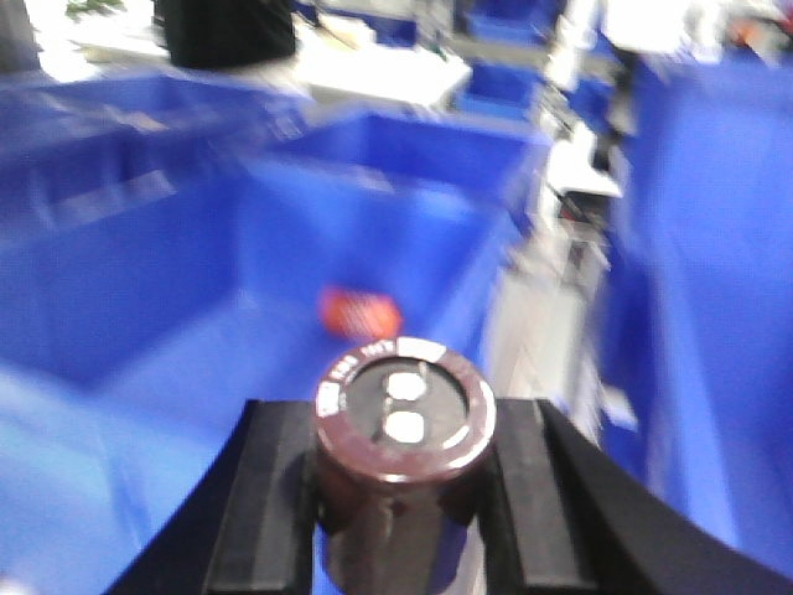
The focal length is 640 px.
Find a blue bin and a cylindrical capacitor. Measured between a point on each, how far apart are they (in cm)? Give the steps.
Blue bin: at (161, 310), depth: about 60.1 cm
Cylindrical capacitor: at (405, 409), depth: about 10.1 cm
Offset in the image plane: about 22.0 cm
Depth offset = 60.1 - 10.1 = 50.0 cm
Distance = sqrt(offset in the image plane^2 + depth offset^2) = sqrt(22.0^2 + 50.0^2) = 54.6 cm
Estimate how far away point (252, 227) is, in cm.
69.1
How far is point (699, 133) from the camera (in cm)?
53.0
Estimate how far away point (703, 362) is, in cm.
58.0
